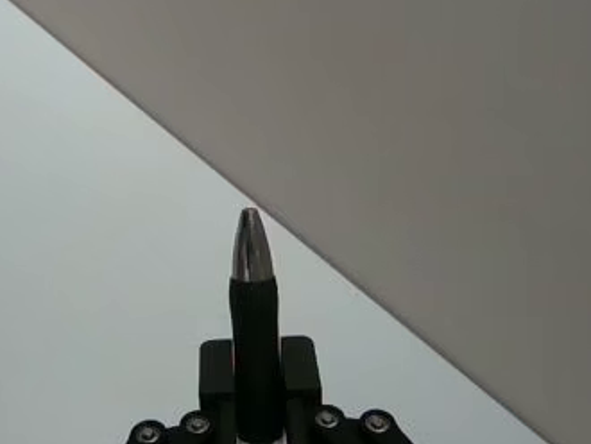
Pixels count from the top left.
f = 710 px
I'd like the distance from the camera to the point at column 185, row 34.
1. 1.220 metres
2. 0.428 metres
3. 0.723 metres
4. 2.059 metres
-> 2.
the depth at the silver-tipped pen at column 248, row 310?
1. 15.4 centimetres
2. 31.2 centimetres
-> 1.
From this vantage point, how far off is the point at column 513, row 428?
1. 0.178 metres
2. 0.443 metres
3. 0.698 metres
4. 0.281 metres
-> 2.
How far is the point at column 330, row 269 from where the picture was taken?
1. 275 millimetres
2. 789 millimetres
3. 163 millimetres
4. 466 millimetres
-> 4.
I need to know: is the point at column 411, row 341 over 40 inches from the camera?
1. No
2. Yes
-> 1.
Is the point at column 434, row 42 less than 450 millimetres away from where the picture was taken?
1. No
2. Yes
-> 2.
